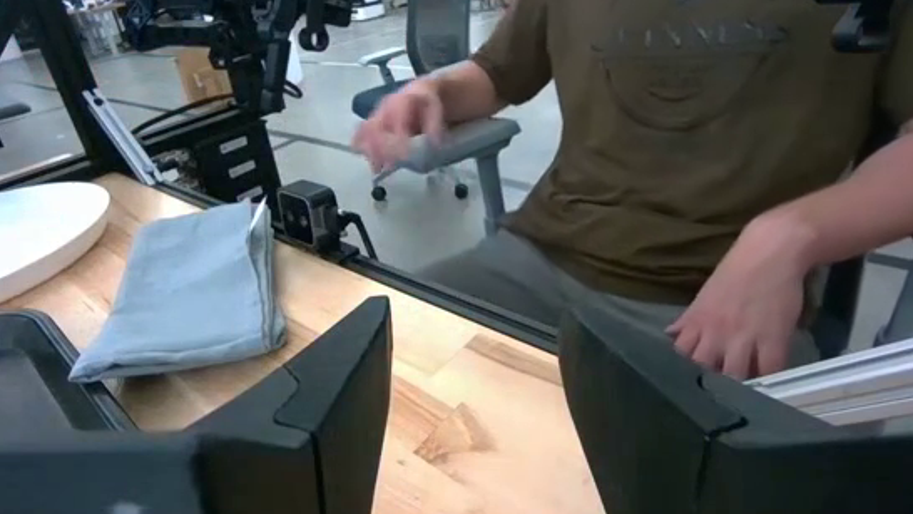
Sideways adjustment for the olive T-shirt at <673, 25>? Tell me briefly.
18.8 centimeters to the right, more or less.

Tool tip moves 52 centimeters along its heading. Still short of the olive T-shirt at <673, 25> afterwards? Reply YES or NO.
NO.

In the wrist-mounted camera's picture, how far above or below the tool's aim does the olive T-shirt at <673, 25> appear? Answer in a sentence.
Shift 5.9 centimeters up to line up.

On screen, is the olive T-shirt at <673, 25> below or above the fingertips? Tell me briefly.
In the photo, the olive T-shirt at <673, 25> is above the fingertips.

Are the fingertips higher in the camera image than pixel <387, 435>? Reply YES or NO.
YES.

